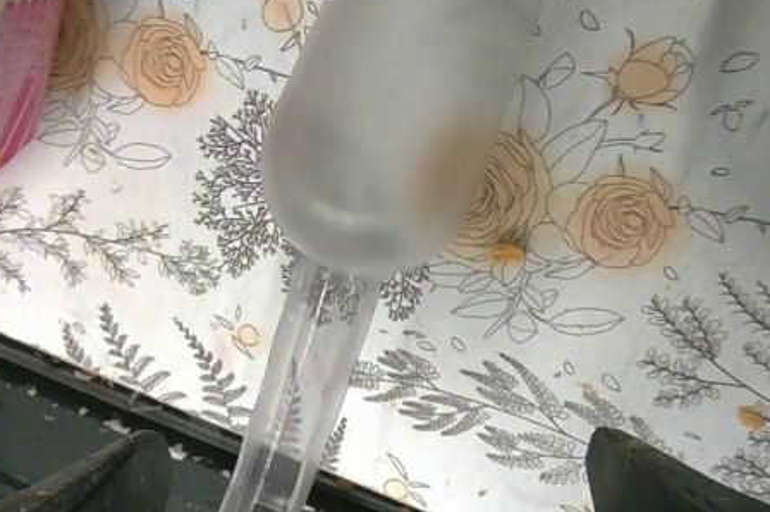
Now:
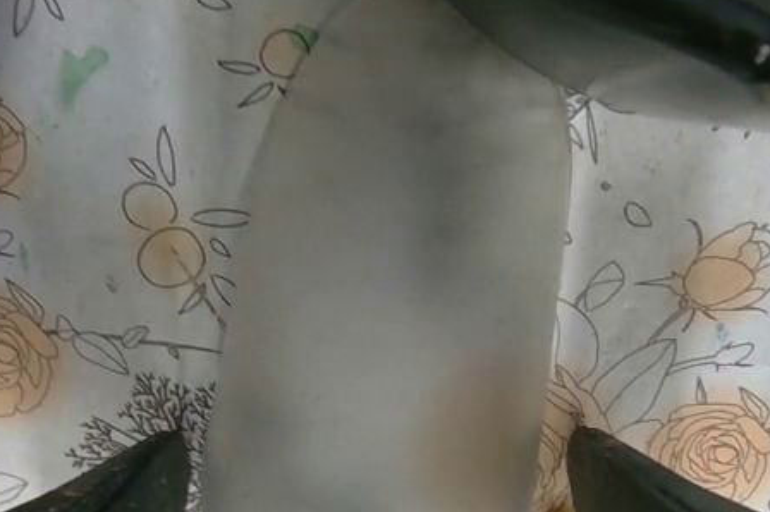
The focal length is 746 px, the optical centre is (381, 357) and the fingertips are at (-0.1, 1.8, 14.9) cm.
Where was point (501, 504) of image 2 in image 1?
[451, 204]
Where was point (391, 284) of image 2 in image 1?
[409, 41]
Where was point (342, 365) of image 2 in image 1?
[367, 88]
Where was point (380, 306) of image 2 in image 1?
[399, 54]
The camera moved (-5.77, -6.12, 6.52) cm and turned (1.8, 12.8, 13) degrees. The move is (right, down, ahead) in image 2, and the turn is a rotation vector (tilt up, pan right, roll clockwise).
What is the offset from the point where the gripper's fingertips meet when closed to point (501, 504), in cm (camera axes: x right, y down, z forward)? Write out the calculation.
Match in image 1: (451, 204)
Lens distortion: small
With the camera's turn undone = (451, 204) rotated by (-1.8, -12.8, -13) degrees = (251, 234)
Disparity in y = 234 - 504 = -270 px
Pixels from centre = 234 - 357 = -123 px
Depth = (focal length × move down - pixels from centre × move ahead) / disparity = (746 × (-6.12) - (-123) × 6.52) / (-270) = (-4565.52 - (-801.96)) / (-270) = -3763.56 / (-270) = 13.9 cm
Right of the camera = (x - centre x) × depth / focal length = (501 - 381) × 13.9 / 746 = 2.2 cm
Down from the camera = (y - centre y) × depth / focal length = (504 - 357) × 13.9 / 746 = 2.7 cm
From the fingertips = (right, down, depth) - fingertips = (2.2, 2.7, 13.9) - (-0.1, 1.8, 14.9) = (2.3, 0.9, -1.0) cm
Between the fingers? maybe
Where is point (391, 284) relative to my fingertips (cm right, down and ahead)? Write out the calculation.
Match in image 1: (409, 41)
Lens distortion: small
With the camera's turn undone = (409, 41) rotated by (-1.8, -12.8, -13) degrees = (172, 81)
Disparity in x = 172 - 391 = -219 px
Pixels from centre = 172 - 381 = -209 px
Depth = (focal length × move right - pixels from centre × move ahead) / disparity = (746 × (-5.77) - (-209) × 6.52) / (-219) = (-4304.42 - (-1362.68)) / (-219) = -2941.74 / (-219) = 13.4 cm
Right of the camera = (x - centre x) × depth / focal length = (391 - 381) × 13.4 / 746 = 0.2 cm
Down from the camera = (y - centre y) × depth / focal length = (284 - 357) × 13.4 / 746 = -1.3 cm
From the fingertips = (right, down, depth) - fingertips = (0.2, -1.3, 13.4) - (-0.1, 1.8, 14.9) = (0.3, -3.1, -1.5) cm
Between the fingers? no
